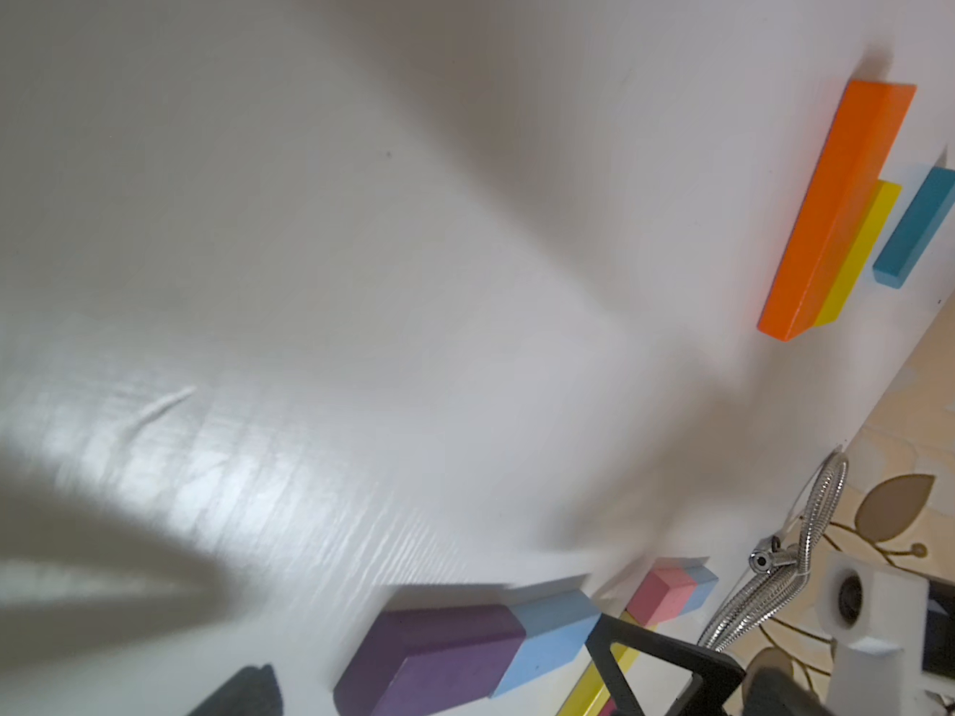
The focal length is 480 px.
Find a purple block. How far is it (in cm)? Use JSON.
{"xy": [428, 670], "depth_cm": 13.6}
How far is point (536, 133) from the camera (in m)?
0.093
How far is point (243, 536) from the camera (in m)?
0.094
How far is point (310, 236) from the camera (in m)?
0.075
